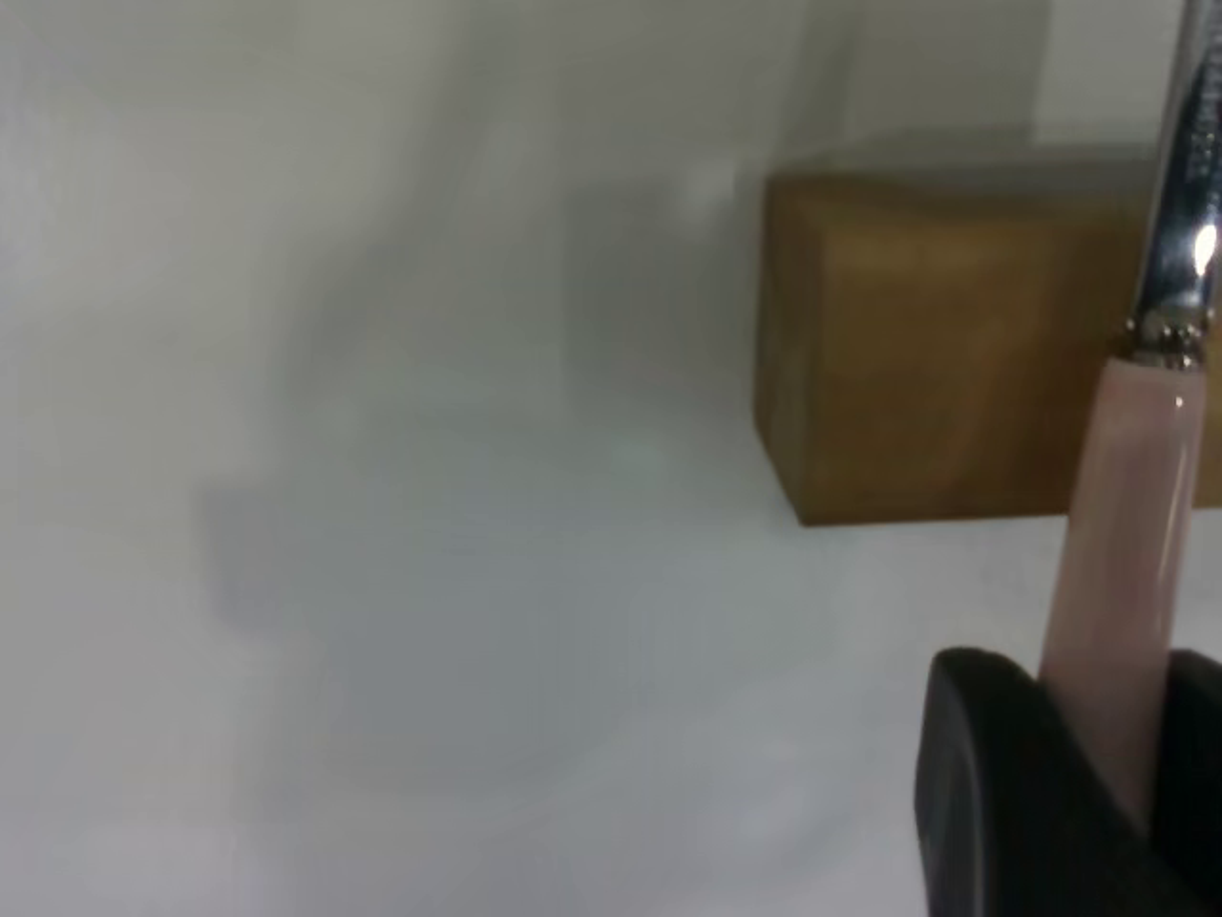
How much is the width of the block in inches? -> 1.6 inches.
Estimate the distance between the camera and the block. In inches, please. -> 4.4 inches.
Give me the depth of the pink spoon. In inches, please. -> 4.3 inches.
